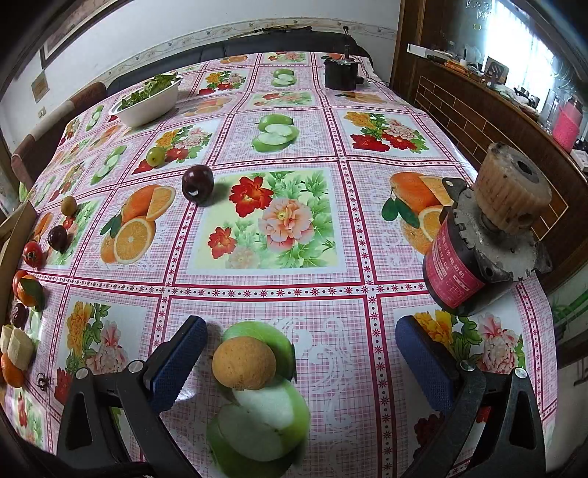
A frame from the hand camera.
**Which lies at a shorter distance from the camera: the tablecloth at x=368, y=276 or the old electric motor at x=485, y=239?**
The old electric motor.

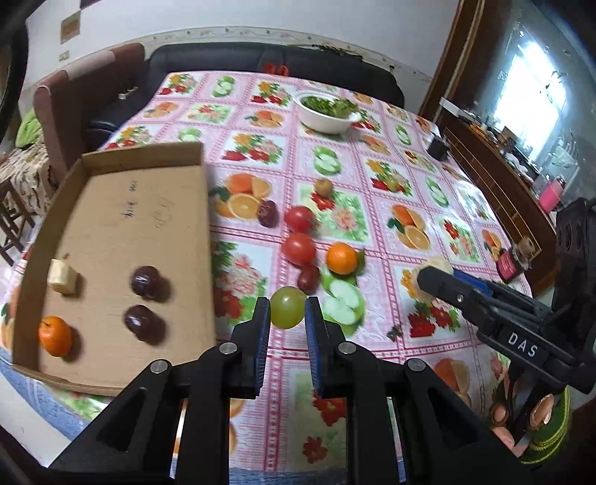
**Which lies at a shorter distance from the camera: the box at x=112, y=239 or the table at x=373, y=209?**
The box.

